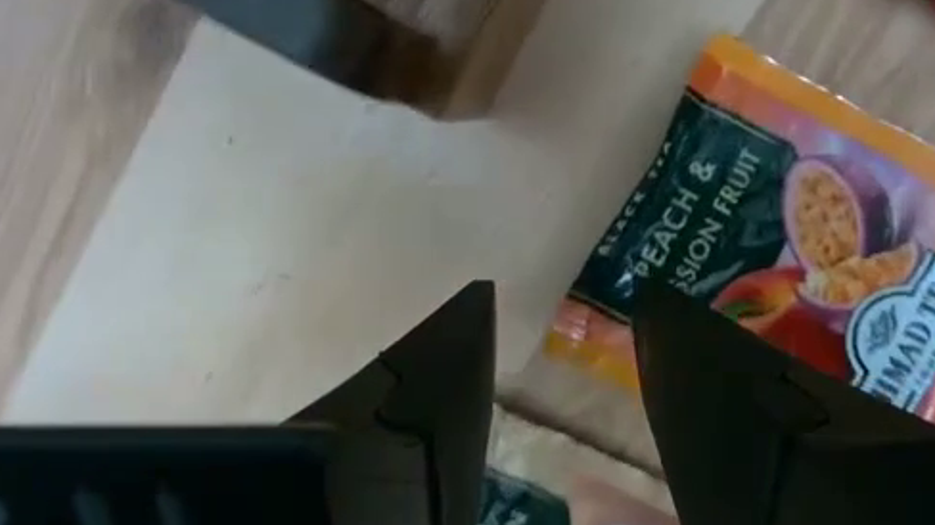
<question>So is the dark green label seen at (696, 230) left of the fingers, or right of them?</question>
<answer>right</answer>
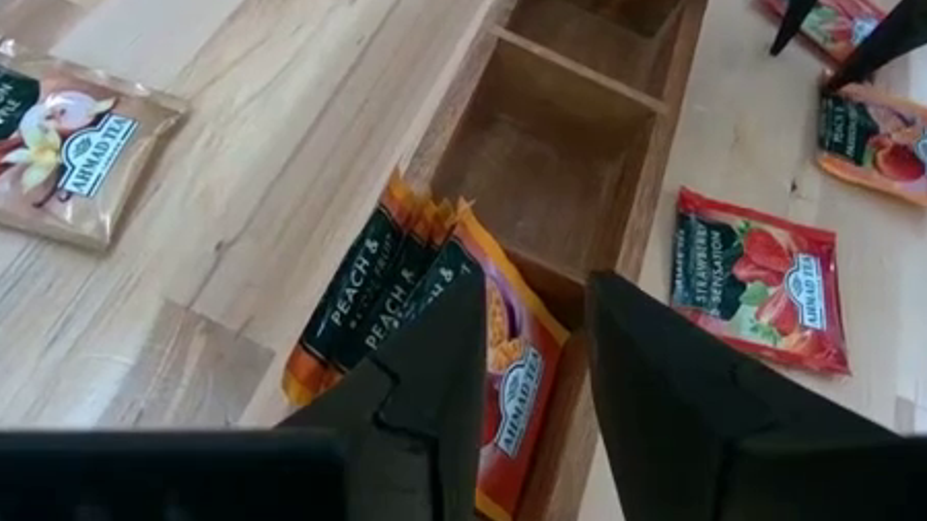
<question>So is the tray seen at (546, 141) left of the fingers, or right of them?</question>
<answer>right</answer>
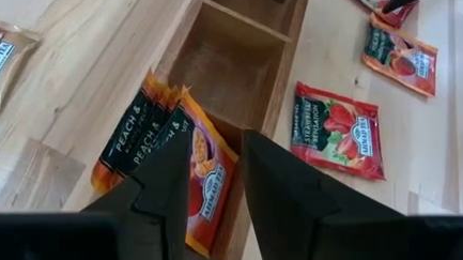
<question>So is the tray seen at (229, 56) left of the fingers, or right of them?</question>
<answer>right</answer>
